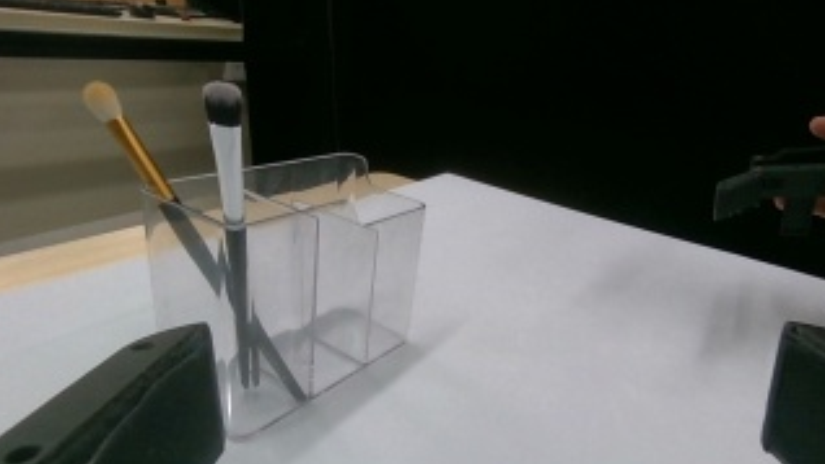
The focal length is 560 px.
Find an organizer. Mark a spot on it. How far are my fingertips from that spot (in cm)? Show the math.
Where the fingertips would meet: at (484, 342), depth ~ 11.4 cm
Organizer: at (297, 281), depth ~ 23.5 cm
Forward = object depth - fingertip depth = 23.5 - 11.4 = 12.1 cm
Right of the fingertips ~ -6.8 cm
Down from the fingertips ~ -1.8 cm
Total distance = sqrt(forward**2 + right**2 + down**2) = sqrt(12.1**2 + (-6.8)**2 + (-1.8)**2) = 14.0 cm
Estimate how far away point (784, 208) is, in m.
0.391
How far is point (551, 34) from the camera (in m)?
1.219
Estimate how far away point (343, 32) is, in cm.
143.2
